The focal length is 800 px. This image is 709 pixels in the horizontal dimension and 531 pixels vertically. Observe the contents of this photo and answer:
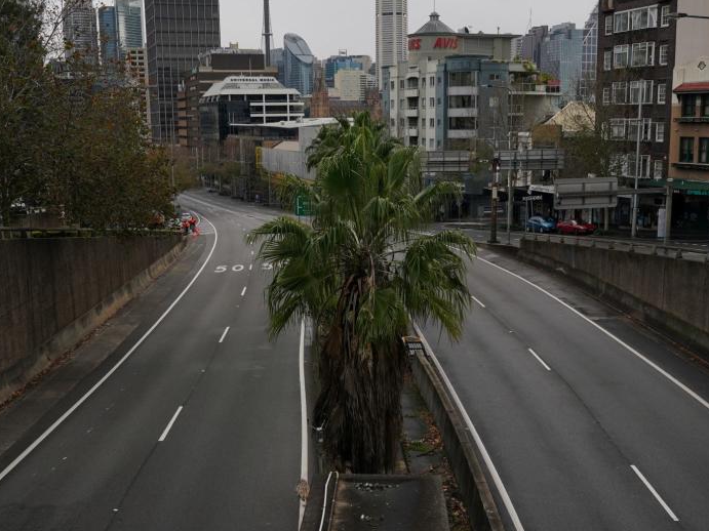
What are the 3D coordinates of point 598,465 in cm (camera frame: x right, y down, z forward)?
(603, 496, 1972)

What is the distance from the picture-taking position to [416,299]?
1559cm

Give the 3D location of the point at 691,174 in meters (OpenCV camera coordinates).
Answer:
(26.58, -7.15, 63.51)

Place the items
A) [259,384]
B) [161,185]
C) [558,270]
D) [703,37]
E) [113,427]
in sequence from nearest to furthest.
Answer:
[113,427] → [259,384] → [161,185] → [558,270] → [703,37]

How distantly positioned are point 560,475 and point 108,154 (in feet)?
67.0

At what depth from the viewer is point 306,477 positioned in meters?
19.2

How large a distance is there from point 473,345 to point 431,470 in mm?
12134

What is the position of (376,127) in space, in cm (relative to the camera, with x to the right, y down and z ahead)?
(47, -301, 1758)

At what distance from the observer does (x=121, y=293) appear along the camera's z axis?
4067cm

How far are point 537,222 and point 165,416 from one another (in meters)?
48.1

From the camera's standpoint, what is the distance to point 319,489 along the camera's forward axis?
52.5ft

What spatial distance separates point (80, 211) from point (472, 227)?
177 ft

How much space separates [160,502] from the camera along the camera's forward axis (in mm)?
17690

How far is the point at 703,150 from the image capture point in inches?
2443

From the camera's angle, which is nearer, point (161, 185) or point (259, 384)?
point (259, 384)

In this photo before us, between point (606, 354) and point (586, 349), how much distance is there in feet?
2.99

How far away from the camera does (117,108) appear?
32.5 meters

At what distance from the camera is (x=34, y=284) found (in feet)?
91.8

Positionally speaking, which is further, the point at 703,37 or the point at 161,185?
the point at 703,37

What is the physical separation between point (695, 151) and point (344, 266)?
54.6m

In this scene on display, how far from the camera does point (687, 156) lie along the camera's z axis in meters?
63.5

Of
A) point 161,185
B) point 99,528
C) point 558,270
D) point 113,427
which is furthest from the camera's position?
point 558,270

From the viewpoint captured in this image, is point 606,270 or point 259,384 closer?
point 259,384
